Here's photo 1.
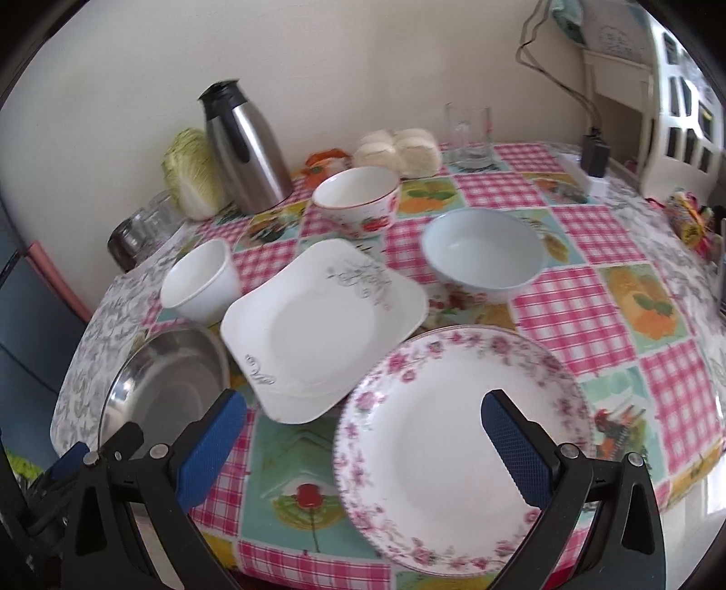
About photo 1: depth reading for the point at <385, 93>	46.8 centimetres
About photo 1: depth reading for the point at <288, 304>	29.8 centimetres
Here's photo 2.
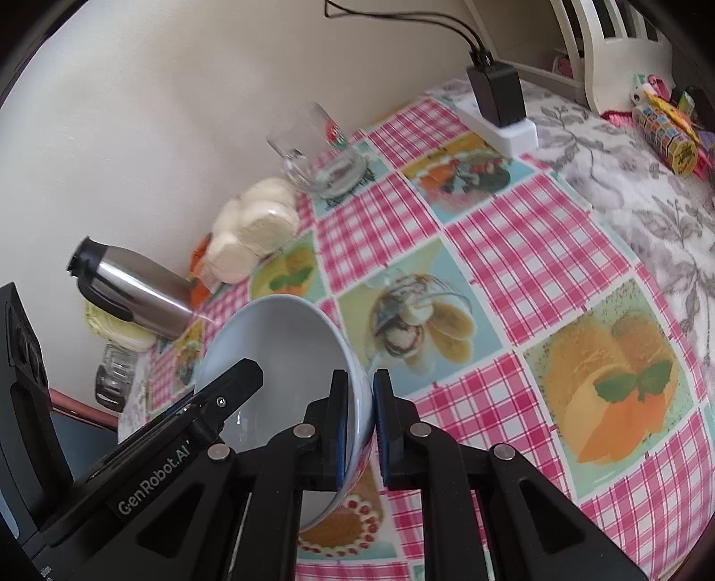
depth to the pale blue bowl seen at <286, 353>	15.0 centimetres
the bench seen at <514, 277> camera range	18.2 centimetres
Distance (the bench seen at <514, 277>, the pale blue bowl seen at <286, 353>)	17.0 centimetres
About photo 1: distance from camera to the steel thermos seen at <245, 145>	35.5 centimetres
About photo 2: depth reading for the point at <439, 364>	19.0 centimetres
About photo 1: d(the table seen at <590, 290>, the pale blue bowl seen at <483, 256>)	13.1 centimetres
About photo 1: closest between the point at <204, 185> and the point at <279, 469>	The point at <279, 469>
